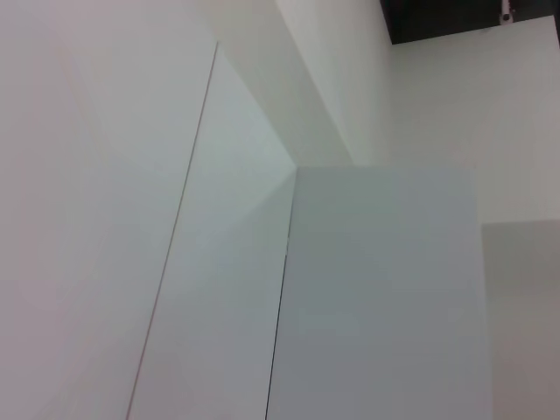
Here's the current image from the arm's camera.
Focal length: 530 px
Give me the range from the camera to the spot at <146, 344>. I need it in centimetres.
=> 67.7 centimetres.
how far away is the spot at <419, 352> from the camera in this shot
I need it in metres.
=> 0.968 metres.
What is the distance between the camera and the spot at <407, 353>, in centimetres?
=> 97.2 centimetres.
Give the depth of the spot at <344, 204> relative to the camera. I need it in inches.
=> 46.5 inches.
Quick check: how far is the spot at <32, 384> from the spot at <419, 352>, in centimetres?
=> 67.8 centimetres.
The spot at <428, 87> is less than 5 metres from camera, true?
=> Yes.
